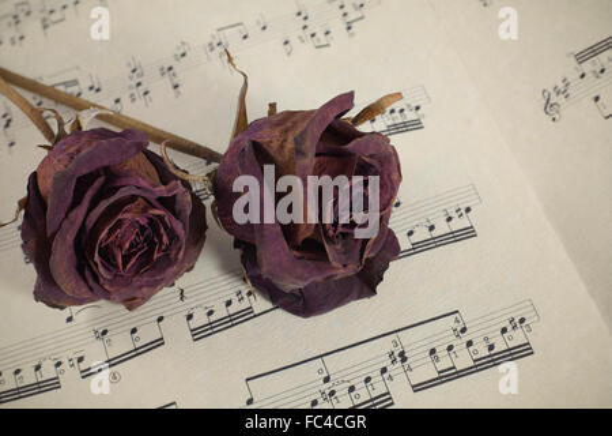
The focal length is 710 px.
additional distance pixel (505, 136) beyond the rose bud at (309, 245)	82 millimeters
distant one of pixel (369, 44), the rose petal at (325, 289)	pixel (369, 44)
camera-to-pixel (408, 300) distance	239 millimeters
